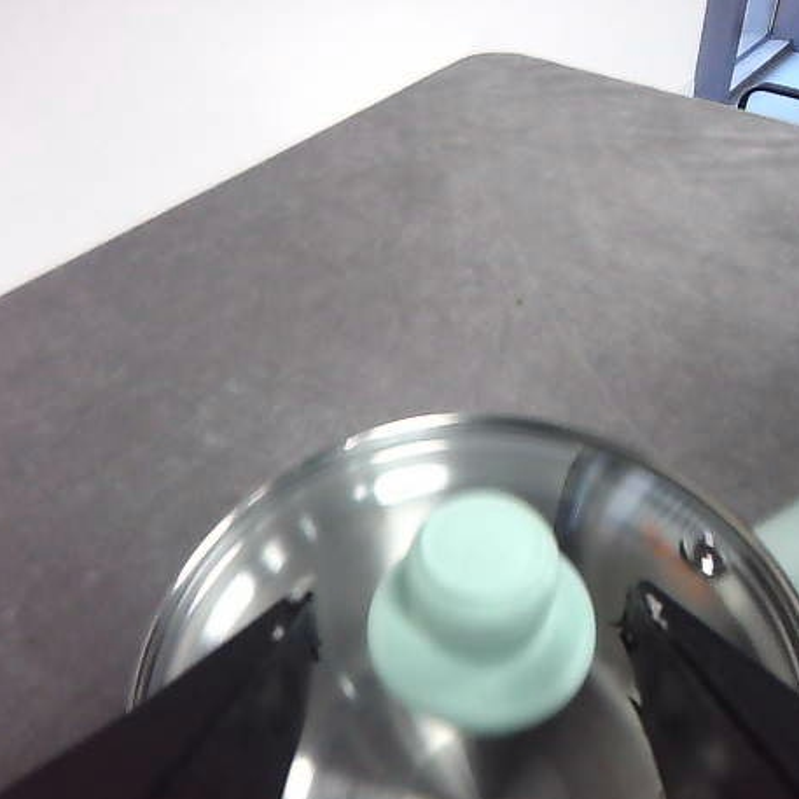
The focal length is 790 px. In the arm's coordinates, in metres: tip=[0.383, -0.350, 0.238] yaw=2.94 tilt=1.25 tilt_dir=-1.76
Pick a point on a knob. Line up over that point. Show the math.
Knob: at (481, 607)
Where the gripper would land: (485, 721)
Offset right in the picture ≈ 0.001 m
Offset up in the picture ≈ 0.011 m
Picture right, in the arm's axes = (cos(yaw), sin(yaw)) = (cos(2.94), sin(2.94)) = (-0.980, 0.200)
Picture up, in the arm's axes = (-sin(yaw), cos(yaw)) = (-0.200, -0.980)
Move = offset right × picture right + offset up × picture up = 0.001 × (-0.980, 0.200) + 0.011 × (-0.200, -0.980) = (-0.003, -0.011) m
Target = tip + move = (0.383, -0.350) + (-0.003, -0.011) = (0.380, -0.361) m
Length of the move = √((-0.003)² + (-0.011)²) = 0.011 m
Lined up to begin with (within 0.02 m)? 0.011 < 0.02, so yes
